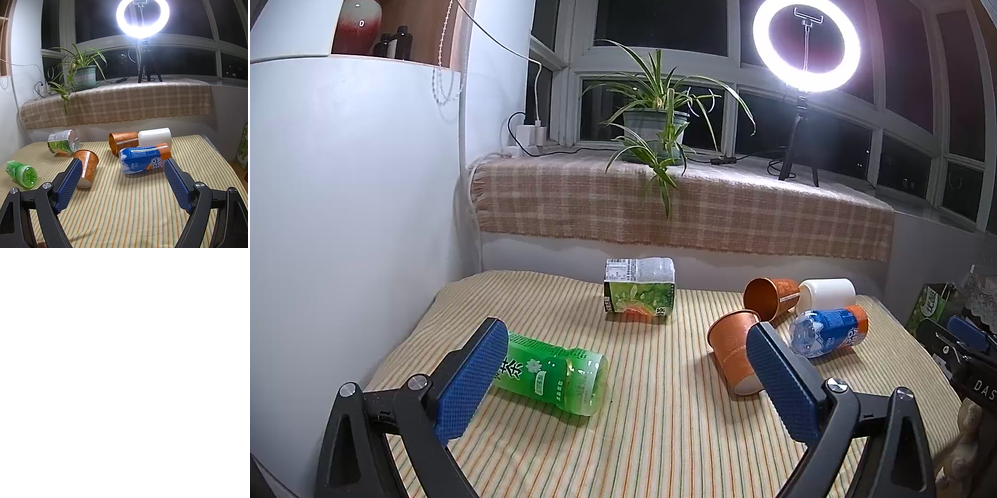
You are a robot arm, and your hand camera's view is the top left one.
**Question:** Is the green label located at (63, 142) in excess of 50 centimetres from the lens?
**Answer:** no

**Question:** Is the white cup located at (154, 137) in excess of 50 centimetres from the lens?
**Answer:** no

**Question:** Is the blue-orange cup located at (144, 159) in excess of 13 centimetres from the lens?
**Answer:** yes

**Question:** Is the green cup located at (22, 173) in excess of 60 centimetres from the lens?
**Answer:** no

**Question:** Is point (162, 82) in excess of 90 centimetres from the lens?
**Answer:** no

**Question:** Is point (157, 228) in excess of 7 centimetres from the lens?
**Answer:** yes

